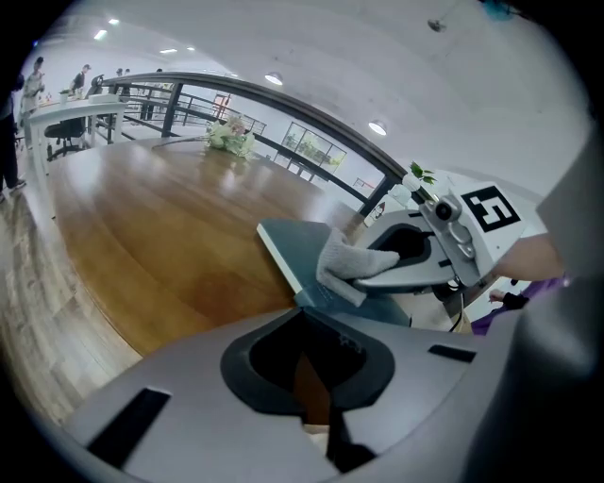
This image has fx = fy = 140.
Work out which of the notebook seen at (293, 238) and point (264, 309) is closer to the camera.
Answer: point (264, 309)
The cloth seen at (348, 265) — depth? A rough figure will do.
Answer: roughly 110 mm
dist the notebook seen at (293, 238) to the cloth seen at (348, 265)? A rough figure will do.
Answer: roughly 73 mm
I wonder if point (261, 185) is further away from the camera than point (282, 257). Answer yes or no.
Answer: yes
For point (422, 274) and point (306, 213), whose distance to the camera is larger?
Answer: point (306, 213)
